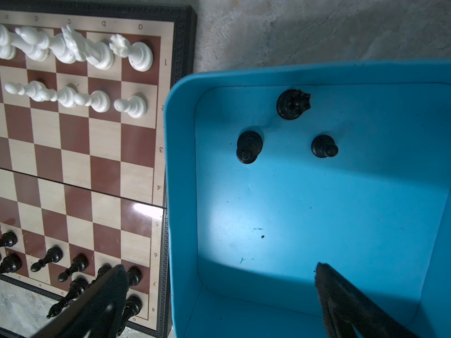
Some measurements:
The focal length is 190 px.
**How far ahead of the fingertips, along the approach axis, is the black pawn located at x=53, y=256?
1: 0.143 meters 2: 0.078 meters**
2

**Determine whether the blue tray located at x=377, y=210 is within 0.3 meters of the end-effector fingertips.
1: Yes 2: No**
1

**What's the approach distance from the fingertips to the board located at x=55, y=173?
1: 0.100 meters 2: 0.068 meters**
1

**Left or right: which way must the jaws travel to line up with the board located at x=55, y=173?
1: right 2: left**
2

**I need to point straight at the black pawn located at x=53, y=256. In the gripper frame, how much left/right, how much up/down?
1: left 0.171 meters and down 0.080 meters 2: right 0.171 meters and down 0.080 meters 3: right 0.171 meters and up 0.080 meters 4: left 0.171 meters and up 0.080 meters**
1

